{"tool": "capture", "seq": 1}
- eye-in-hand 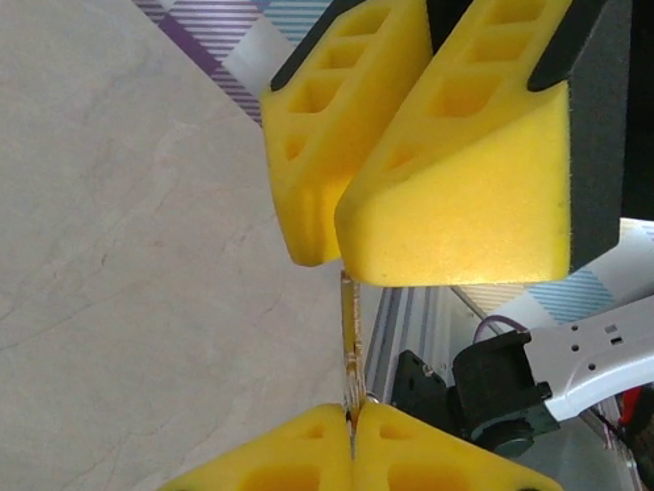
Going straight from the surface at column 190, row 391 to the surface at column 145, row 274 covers 9.4 cm.
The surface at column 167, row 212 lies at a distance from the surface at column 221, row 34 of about 32.2 cm.
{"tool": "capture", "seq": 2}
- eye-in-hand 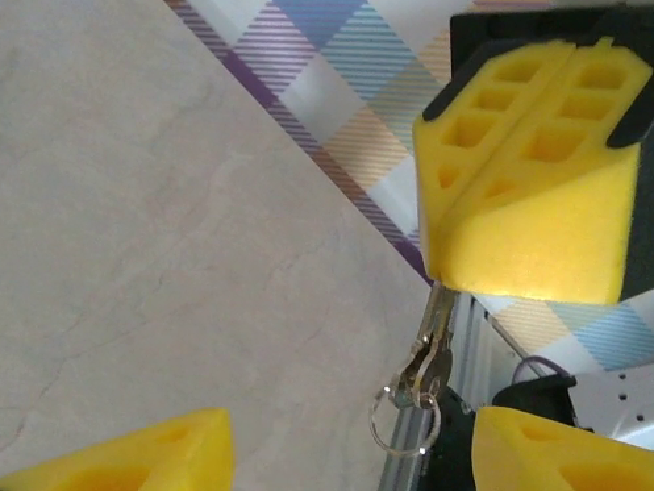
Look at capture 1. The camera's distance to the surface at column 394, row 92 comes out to 10.2 cm.
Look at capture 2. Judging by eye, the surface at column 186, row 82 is 55.9 cm from the camera.
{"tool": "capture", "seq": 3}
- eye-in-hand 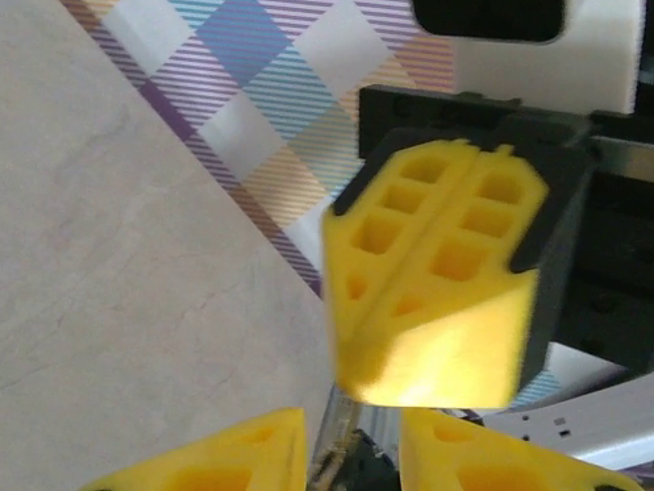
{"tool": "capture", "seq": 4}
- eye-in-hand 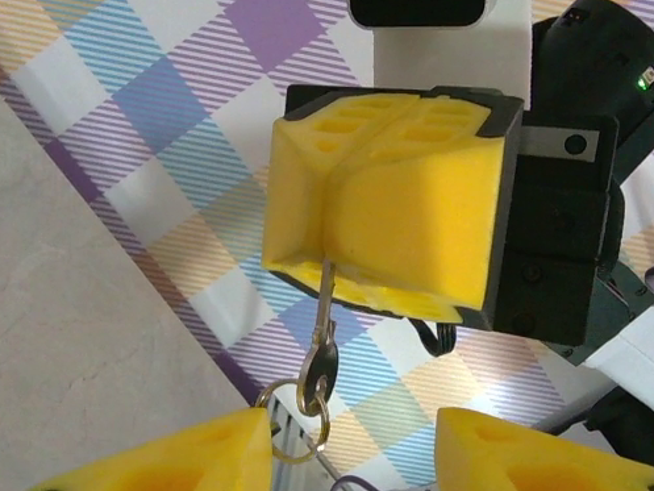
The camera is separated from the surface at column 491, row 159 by 9.3 cm.
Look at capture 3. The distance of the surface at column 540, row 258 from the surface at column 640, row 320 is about 6.2 cm.
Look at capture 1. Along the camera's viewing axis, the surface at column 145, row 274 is 39.0 cm out.
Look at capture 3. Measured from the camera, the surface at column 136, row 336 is 40.9 cm away.
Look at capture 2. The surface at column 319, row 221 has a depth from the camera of 58.4 cm.
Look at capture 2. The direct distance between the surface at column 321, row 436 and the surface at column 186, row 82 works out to 38.7 cm.
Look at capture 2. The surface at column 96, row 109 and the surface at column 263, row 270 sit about 19.9 cm from each other.
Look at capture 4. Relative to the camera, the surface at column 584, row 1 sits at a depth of 20.8 cm.
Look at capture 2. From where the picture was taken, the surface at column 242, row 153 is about 55.8 cm away.
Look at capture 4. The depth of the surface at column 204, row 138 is 66.1 cm.
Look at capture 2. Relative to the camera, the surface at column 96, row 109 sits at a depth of 44.6 cm.
